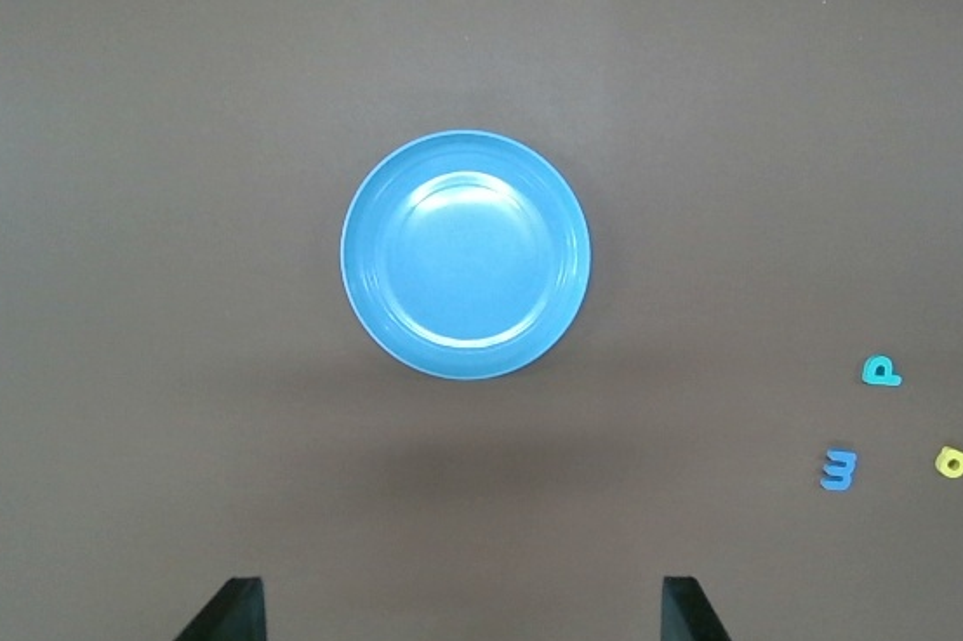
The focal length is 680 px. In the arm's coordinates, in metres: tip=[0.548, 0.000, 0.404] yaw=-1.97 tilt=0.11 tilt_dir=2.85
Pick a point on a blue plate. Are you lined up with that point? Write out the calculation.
Blue plate: pixel (464, 254)
Going straight down, the gripper lands at: (488, 315)
Gap right in the picture: about -0.018 m
Gap up in the picture: about 0.051 m
Picture right, in the arm's axes = (cos(yaw), sin(yaw)) = (cos(-1.97), sin(-1.97)) = (-0.389, -0.921)
Picture up, in the arm's axes = (-sin(yaw), cos(yaw)) = (0.921, -0.389)
Move = gap right * picture right + gap up * picture up = -0.018 * (-0.389, -0.921) + 0.051 * (0.921, -0.389) = (0.054, -0.003) m
Target = tip + move = (0.548, 0.000) + (0.054, -0.003) = (0.602, -0.003) m
Length of the move = sqrt(0.054^2 + (-0.003)^2) = 0.054 m
Lined up (within 0.02 m)? 0.054 >= 0.02, so no
